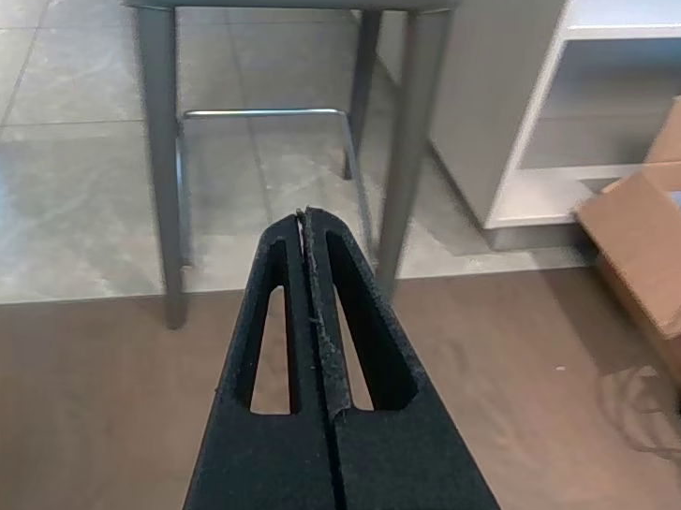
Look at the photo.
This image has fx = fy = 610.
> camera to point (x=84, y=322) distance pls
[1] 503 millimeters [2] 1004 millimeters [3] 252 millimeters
[2] 1004 millimeters
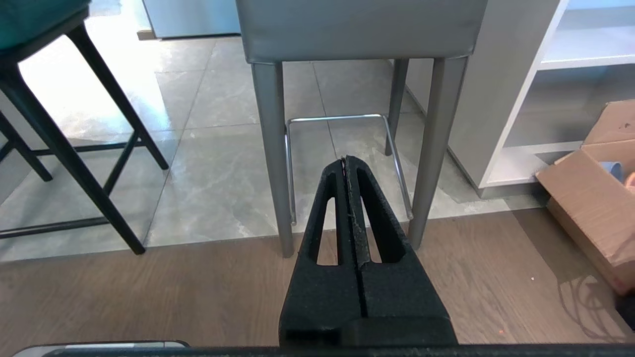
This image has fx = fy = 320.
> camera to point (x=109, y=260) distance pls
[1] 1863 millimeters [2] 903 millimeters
[2] 903 millimeters
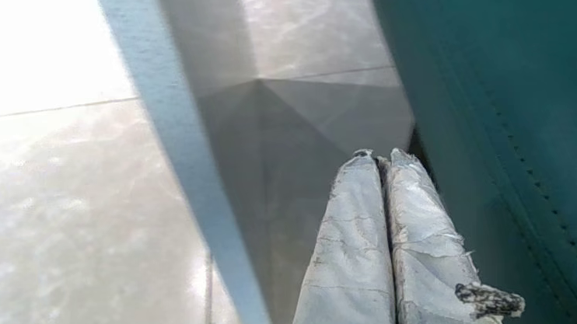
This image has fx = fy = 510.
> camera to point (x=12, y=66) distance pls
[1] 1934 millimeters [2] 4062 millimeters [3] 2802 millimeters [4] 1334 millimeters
[4] 1334 millimeters
